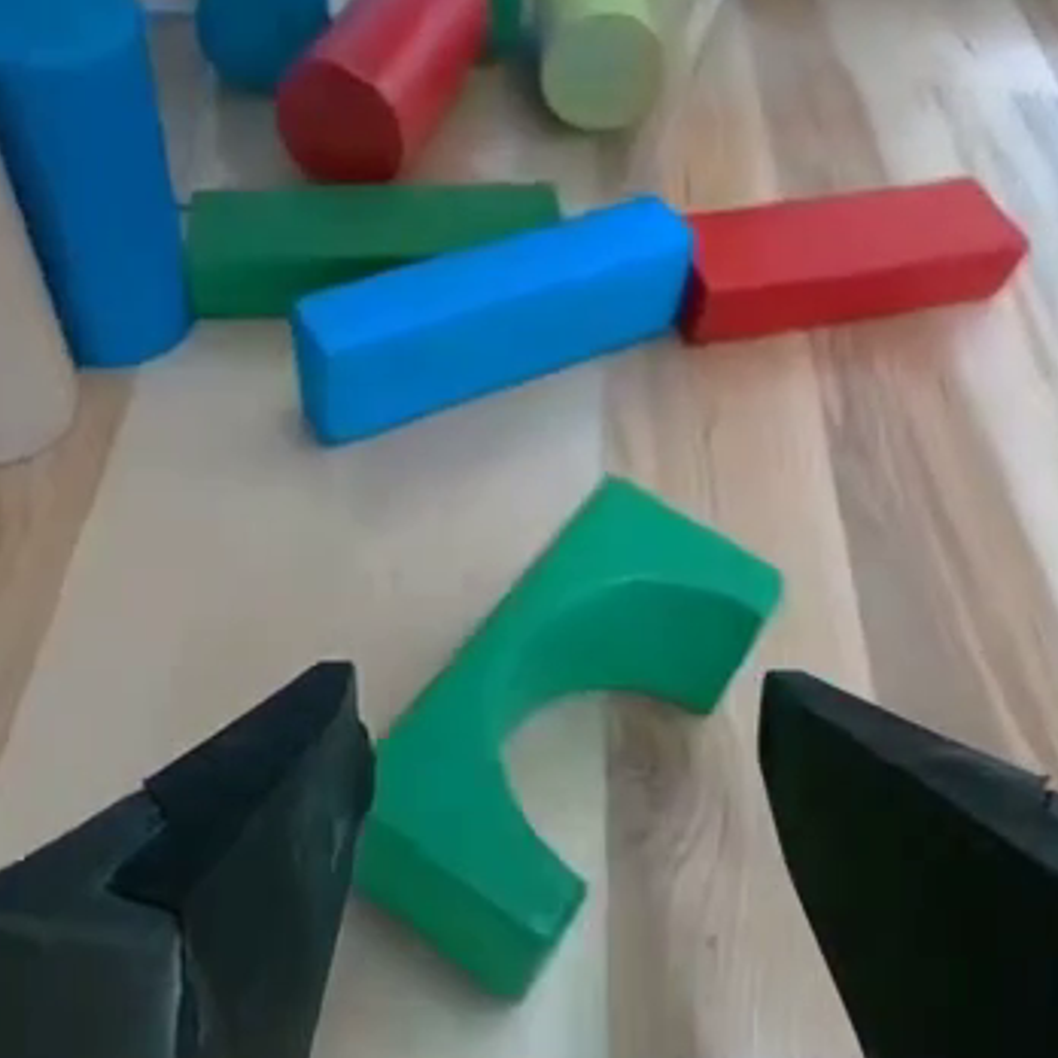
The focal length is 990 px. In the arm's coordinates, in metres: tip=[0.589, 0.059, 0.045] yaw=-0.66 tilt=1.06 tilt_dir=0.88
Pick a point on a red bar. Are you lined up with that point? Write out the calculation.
Red bar: pixel (877, 253)
Where the gripper would land if lowered straight down: (538, 848)
Gap right in the image ≈ 0.070 m
Gap up in the image ≈ 0.117 m
Image right, in the arm's axes = (cos(yaw), sin(yaw)) = (cos(-0.66), sin(-0.66)) = (0.790, -0.613)
Image up, in the arm's axes = (-sin(yaw), cos(yaw)) = (0.613, 0.790)
Move = gap right * image right + gap up * image up = 0.070 * (0.790, -0.613) + 0.117 * (0.613, 0.790) = (0.127, 0.050) m
New position = tip + move = (0.589, 0.059) + (0.127, 0.050) = (0.716, 0.109) m
Length of the move = sqrt(0.127^2 + 0.050^2) = 0.136 m
Lined up (within 0.02 m)? 0.136 >= 0.02, so no
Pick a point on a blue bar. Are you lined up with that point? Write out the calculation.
Blue bar: pixel (424, 335)
Where the gripper would land if lowered straight down: (538, 848)
Gap right in the image ≈ -0.020 m
Gap up in the image ≈ 0.079 m
Image right, in the arm's axes = (cos(yaw), sin(yaw)) = (cos(-0.66), sin(-0.66)) = (0.790, -0.613)
Image up, in the arm's axes = (-sin(yaw), cos(yaw)) = (0.613, 0.790)
Move = gap right * image right + gap up * image up = -0.020 * (0.790, -0.613) + 0.079 * (0.613, 0.790) = (0.033, 0.075) m
New position = tip + move = (0.589, 0.059) + (0.033, 0.075) = (0.622, 0.134) m
Length of the move = sqrt(0.033^2 + 0.075^2) = 0.082 m
Lined up (within 0.02 m)? 0.082 >= 0.02, so no
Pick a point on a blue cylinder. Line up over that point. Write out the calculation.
Blue cylinder: pixel (47, 41)
Where the gripper would land if lowered straight down: (538, 848)
Gap right in the image ≈ -0.076 m
Gap up in the image ≈ 0.092 m
Image right, in the arm's axes = (cos(yaw), sin(yaw)) = (cos(-0.66), sin(-0.66)) = (0.790, -0.613)
Image up, in the arm's axes = (-sin(yaw), cos(yaw)) = (0.613, 0.790)
Move = gap right * image right + gap up * image up = -0.076 * (0.790, -0.613) + 0.092 * (0.613, 0.790) = (-0.004, 0.119) m
New position = tip + move = (0.589, 0.059) + (-0.004, 0.119) = (0.585, 0.178) m
Length of the move = sqrt((-0.004)^2 + 0.119^2) = 0.119 m
Lined up before the move (within 0.02 m)? 0.119 >= 0.02, so no
